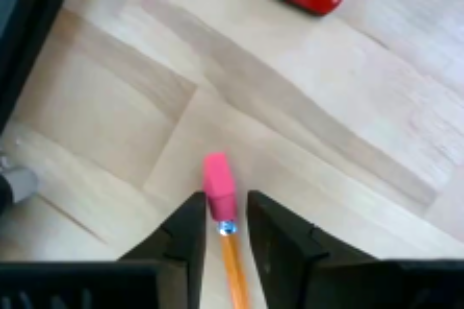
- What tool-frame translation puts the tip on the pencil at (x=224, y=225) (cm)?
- left: 0.0 cm, down: 0.8 cm and back: 0.2 cm
